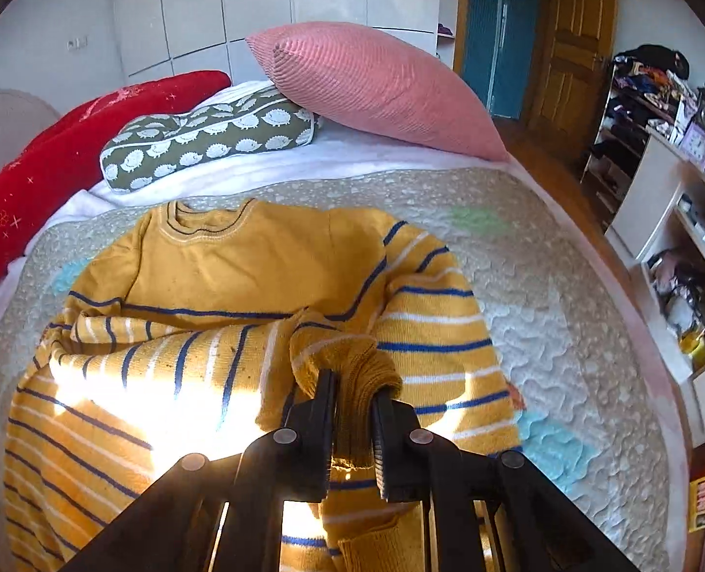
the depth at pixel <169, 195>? Approximately 38.1 cm.
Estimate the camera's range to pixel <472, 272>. Roughly 25.9 cm.
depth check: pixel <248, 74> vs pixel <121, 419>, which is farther The farther one is pixel <248, 74>.
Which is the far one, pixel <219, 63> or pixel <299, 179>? The more distant is pixel <219, 63>.
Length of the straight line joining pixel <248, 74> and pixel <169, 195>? Somewhere around 169.3 cm.
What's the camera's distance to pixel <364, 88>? The depth is 30.1 cm.
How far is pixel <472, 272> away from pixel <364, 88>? It's about 24.6 cm.
